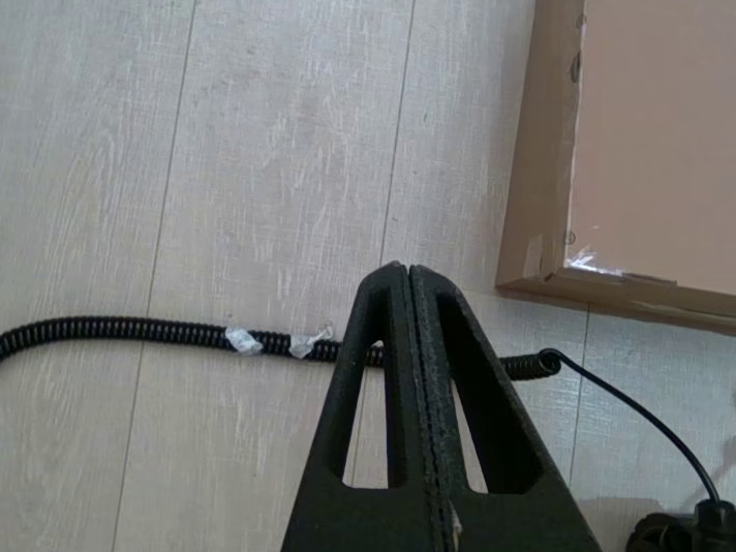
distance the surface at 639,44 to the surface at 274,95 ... 0.318 meters
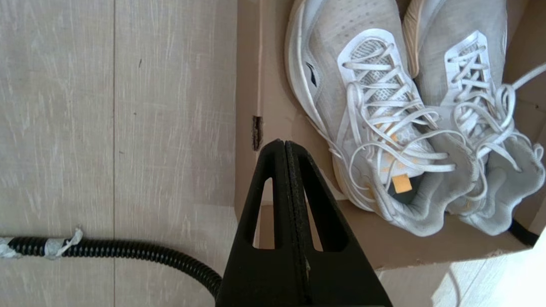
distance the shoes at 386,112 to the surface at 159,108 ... 0.245 meters
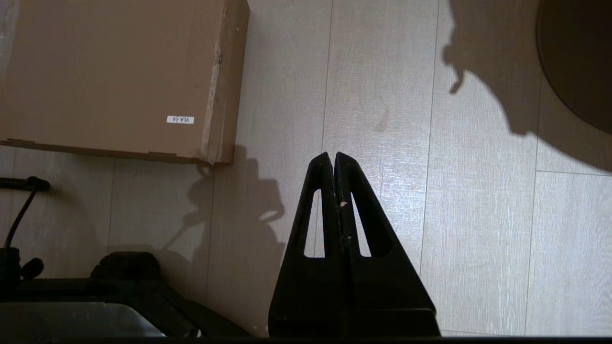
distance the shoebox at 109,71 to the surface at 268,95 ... 0.247 meters
